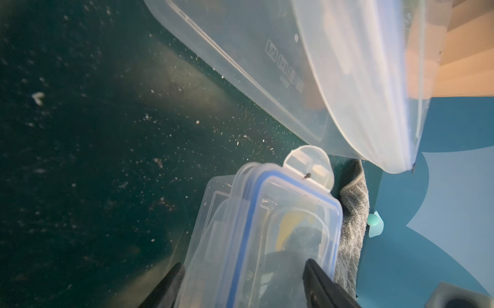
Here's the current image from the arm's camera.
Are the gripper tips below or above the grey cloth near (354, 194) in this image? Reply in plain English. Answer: In the image, the gripper tips are below the grey cloth near (354, 194).
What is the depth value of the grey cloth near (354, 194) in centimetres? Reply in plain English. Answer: Depth: 26.5 cm.
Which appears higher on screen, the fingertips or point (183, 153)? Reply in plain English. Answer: In the 2D image, point (183, 153) appears higher than the fingertips.
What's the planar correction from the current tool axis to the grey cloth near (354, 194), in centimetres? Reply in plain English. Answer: Aligning the claw with the grey cloth near (354, 194) in gripper coordinates takes 16.9 cm to the right and 6.6 cm down.
